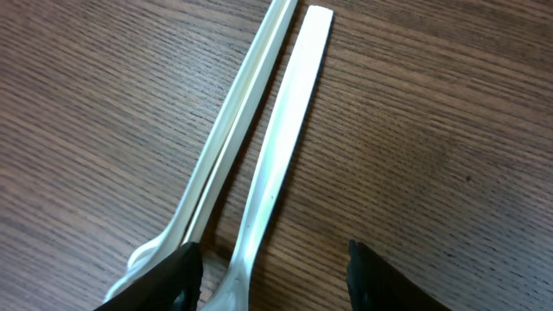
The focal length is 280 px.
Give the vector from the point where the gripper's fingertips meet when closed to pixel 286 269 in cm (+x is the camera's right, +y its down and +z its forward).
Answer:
(0.5, 0.9, 1.0)

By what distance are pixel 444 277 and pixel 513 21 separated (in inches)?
3.65

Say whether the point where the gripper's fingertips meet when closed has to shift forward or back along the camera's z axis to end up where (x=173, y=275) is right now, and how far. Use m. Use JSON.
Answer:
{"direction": "back", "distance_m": 0.025}

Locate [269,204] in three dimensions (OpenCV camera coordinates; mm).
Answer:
(-3, 18, 104)

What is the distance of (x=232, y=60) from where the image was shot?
0.350 ft

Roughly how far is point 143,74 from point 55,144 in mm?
48

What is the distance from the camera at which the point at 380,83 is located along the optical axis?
0.332 feet

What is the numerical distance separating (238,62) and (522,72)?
0.100 meters

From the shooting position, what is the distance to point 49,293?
0.116m

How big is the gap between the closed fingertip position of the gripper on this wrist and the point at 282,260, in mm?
12

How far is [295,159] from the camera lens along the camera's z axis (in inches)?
4.11

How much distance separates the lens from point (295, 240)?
10.5 cm

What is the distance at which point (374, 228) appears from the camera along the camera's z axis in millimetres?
101

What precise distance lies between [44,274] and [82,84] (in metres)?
0.081

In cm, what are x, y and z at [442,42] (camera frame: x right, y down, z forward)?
(5.9, -4.0, 9.8)

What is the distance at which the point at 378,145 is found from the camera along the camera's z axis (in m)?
0.101

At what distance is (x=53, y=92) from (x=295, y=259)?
0.120 meters

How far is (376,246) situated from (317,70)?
6.8 cm

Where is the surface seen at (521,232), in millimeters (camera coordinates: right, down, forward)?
(85, 27, 96)

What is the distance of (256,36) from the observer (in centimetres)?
10.5

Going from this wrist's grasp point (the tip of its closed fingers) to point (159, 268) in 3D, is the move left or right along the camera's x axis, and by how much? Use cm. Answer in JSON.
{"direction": "left", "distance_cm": 3.0}

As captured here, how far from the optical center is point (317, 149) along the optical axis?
103 millimetres
